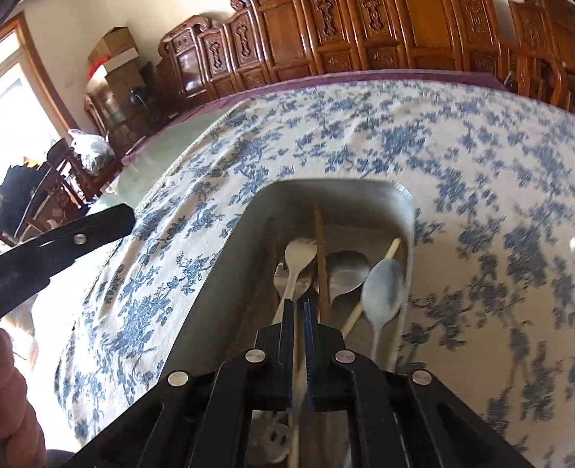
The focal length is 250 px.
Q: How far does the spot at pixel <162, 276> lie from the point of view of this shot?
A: 25.6 cm
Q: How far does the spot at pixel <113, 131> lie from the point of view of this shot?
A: 123.8 cm
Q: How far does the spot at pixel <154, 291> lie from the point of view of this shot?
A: 24.3 cm
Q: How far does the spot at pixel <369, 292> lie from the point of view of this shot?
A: 15.2 cm
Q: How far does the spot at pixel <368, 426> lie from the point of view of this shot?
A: 4.4 cm
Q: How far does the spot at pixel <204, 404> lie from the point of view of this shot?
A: 6.1 cm
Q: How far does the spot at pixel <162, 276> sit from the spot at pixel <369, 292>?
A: 22.3 cm
